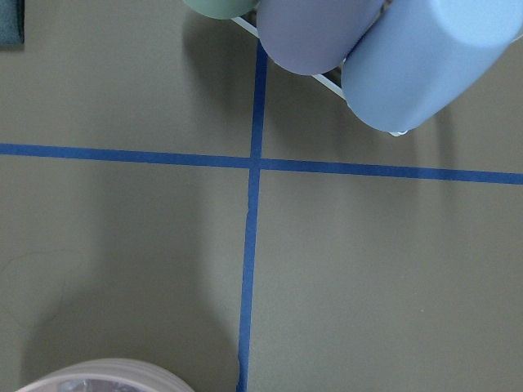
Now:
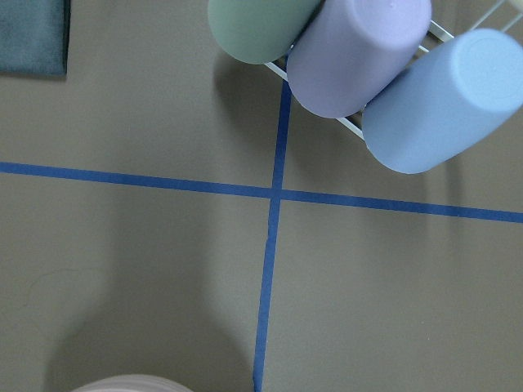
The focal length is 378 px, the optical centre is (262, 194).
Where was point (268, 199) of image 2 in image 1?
[247, 170]
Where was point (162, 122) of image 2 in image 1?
[129, 91]
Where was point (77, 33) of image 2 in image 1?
out of view
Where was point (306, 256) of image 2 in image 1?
[289, 229]
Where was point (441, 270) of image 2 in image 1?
[434, 238]
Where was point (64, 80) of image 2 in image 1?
[21, 49]
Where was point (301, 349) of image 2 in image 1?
[288, 326]
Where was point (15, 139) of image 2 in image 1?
out of view
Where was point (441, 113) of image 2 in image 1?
[423, 55]
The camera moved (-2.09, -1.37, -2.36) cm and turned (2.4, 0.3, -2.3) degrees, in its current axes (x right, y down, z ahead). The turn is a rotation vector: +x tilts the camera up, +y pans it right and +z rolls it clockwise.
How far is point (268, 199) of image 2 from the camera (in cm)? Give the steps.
In image 1: (247, 170)
Lens distortion: small
With the camera's turn undone = (247, 170) rotated by (-2.4, -0.3, 2.3) degrees = (246, 185)
Shift in x = 246 - 268 = -22 px
Pixels from centre = 246 - 262 = -16 px
Depth = (focal length * move right - pixels from centre * move ahead) / shift = (378 * (-2.09) - (-16) * (-2.36)) / (-22) = (-790.02 - 37.76) / (-22) = -827.78 / (-22) = 37.6 cm
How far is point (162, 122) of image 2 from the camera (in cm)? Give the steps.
In image 1: (129, 91)
Lens distortion: small
With the camera's turn undone = (129, 91) rotated by (-2.4, -0.3, 2.3) degrees = (132, 102)
Shift in x = 132 - 162 = -30 px
Pixels from centre = 132 - 262 = -130 px
Depth = (focal length * move right - pixels from centre * move ahead) / shift = (378 * (-2.09) - (-130) * (-2.36)) / (-30) = (-790.02 - 306.8) / (-30) = -1096.82 / (-30) = 36.6 cm
